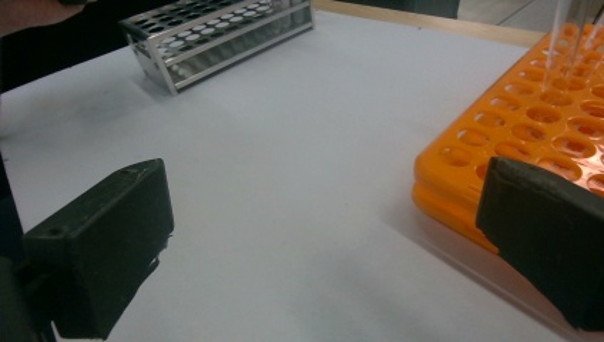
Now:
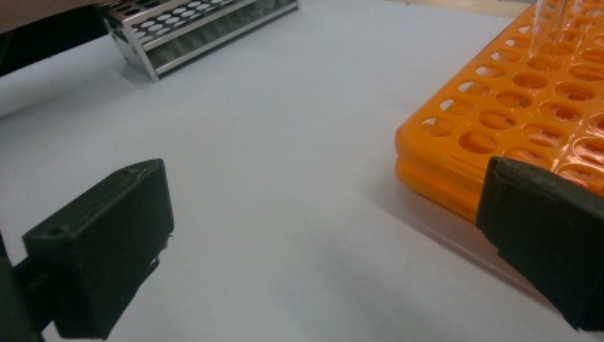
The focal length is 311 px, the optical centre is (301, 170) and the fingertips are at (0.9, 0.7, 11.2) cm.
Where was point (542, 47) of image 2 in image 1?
[554, 81]
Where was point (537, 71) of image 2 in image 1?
[550, 105]
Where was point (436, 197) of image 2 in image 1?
[453, 224]
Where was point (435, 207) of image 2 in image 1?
[451, 233]
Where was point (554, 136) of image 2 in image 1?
[567, 167]
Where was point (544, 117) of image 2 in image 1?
[558, 151]
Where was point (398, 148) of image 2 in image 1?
[416, 175]
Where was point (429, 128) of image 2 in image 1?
[445, 156]
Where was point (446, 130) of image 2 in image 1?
[463, 160]
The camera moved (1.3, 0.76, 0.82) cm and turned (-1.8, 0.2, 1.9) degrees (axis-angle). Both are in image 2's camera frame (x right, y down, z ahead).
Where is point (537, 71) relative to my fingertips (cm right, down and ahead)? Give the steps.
Same point in image 1: (550, 105)
Lens distortion: small
Corrected for the turn = (550, 105) rotated by (1.8, -0.2, -1.9) degrees = (548, 87)
Shift in y = 87 - 71 = 16 px
Pixels from centre = 87 - 170 = -83 px
Depth = (focal length * move down - pixels from centre * move ahead) / shift = (311 * 0.76 - (-83) * 0.82) / 16 = (236.36 - (-68.06)) / 16 = 304.42 / 16 = 19.0 cm
Right of the camera ≈ 14.6 cm
Down from the camera ≈ -6.1 cm
Offset = (right, down, depth) - fingertips = (14.6, -6.1, 19.0) - (0.9, 0.7, 11.2) = (13.7, -6.8, 7.8) cm
Between the fingers? no
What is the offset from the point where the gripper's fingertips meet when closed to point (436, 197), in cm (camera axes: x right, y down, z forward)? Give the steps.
Same point in image 1: (453, 224)
Lens distortion: small
Corrected for the turn = (453, 224) rotated by (1.8, -0.2, -1.9) degrees = (452, 209)
Shift in x = 452 - 436 = 16 px
Pixels from centre = 452 - 301 = 151 px
Depth = (focal length * move right - pixels from centre * move ahead) / shift = (311 * 1.3 - 151 * 0.82) / 16 = (404.3 - 123.82) / 16 = 280.48 / 16 = 17.5 cm
Right of the camera = (x - centre x) * depth / focal length = (436 - 301) * 17.5 / 311 = 7.6 cm
Down from the camera = (y - centre y) * depth / focal length = (197 - 170) * 17.5 / 311 = 1.5 cm
Offset = (right, down, depth) - fingertips = (7.6, 1.5, 17.5) - (0.9, 0.7, 11.2) = (6.7, 0.8, 6.3) cm
Between the fingers? no
